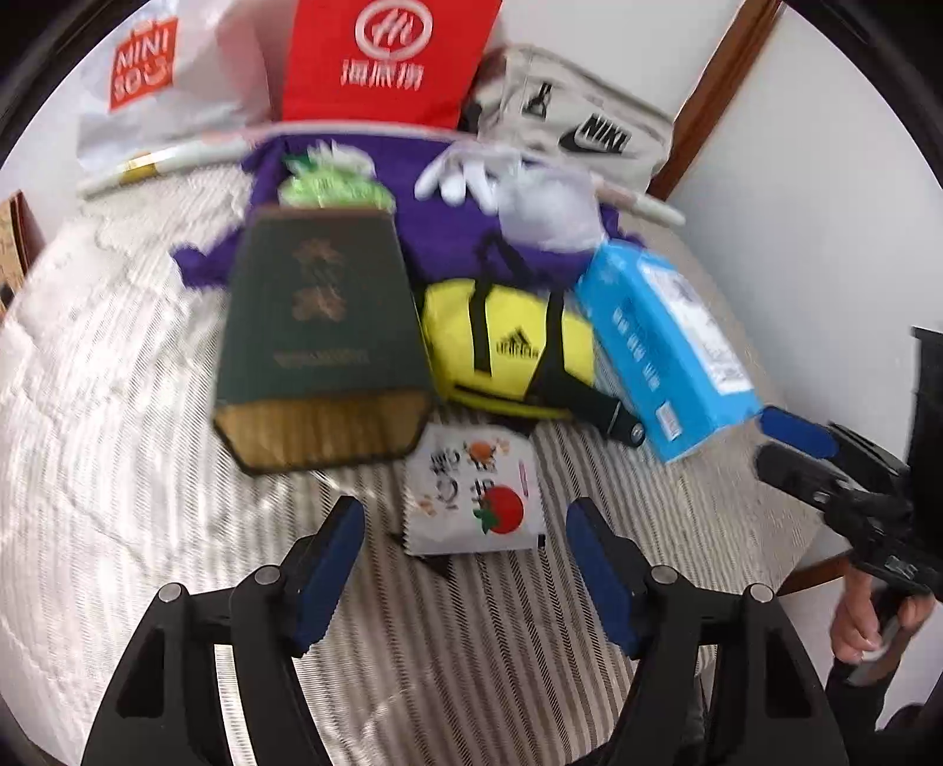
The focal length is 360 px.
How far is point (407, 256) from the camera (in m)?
0.20
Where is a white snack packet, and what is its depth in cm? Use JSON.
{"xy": [472, 489], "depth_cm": 16.0}
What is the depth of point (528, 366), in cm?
19.8
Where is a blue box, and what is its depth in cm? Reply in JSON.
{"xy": [666, 348], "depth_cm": 19.8}
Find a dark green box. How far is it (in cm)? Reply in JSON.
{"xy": [322, 319], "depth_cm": 11.6}
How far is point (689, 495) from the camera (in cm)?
21.4
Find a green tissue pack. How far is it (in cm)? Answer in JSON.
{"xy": [333, 189], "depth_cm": 20.1}
